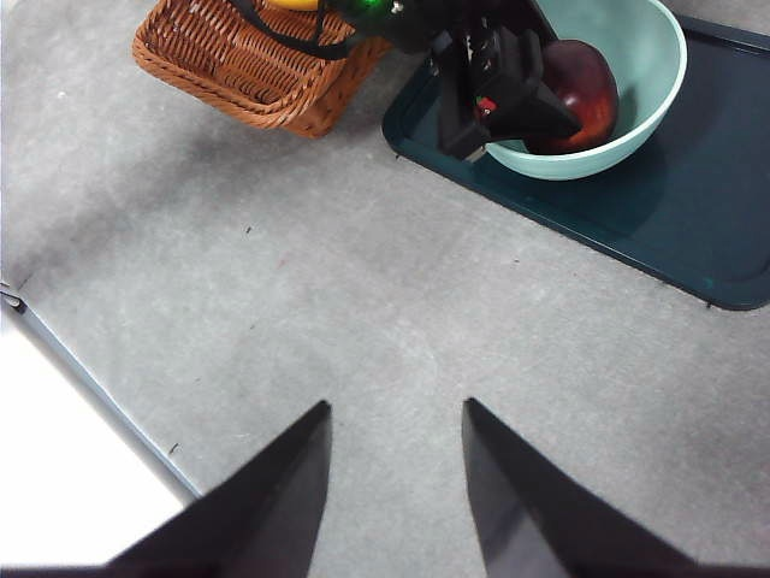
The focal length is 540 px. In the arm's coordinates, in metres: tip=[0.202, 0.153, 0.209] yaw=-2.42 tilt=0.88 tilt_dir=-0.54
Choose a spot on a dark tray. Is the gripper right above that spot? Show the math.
Dark tray: pixel (680, 211)
Spot straight below the gripper: (519, 495)
Gap right in the picture ~ 0.103 m
Gap up in the picture ~ 0.145 m
Picture right, in the arm's axes = (cos(yaw), sin(yaw)) = (cos(-2.42), sin(-2.42)) = (-0.751, -0.661)
Picture up, in the arm's axes = (-sin(yaw), cos(yaw)) = (0.661, -0.751)
Move = gap right * picture right + gap up * picture up = 0.103 * (-0.751, -0.661) + 0.145 * (0.661, -0.751) = (0.018, -0.177) m
Goal = tip + move = (0.202, 0.153) + (0.018, -0.177) = (0.220, -0.024) m
Distance to move = sqrt(0.018**2 + (-0.177)**2) = 0.178 m
Lined up (within 0.02 m)? 0.178 >= 0.02, so no
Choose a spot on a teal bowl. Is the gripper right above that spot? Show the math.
Teal bowl: pixel (638, 35)
Spot straight below the gripper: (519, 495)
Gap right in the picture ~ 0.096 m
Gap up in the picture ~ 0.236 m
Picture right, in the arm's axes = (cos(yaw), sin(yaw)) = (cos(-2.42), sin(-2.42)) = (-0.751, -0.661)
Picture up, in the arm's axes = (-sin(yaw), cos(yaw)) = (0.661, -0.751)
Move = gap right * picture right + gap up * picture up = 0.096 * (-0.751, -0.661) + 0.236 * (0.661, -0.751) = (0.084, -0.241) m
Goal = tip + move = (0.202, 0.153) + (0.084, -0.241) = (0.286, -0.088) m
Distance to move = sqrt(0.084**2 + (-0.241)**2) = 0.255 m
Lined up (within 0.02 m)? 0.255 >= 0.02, so no
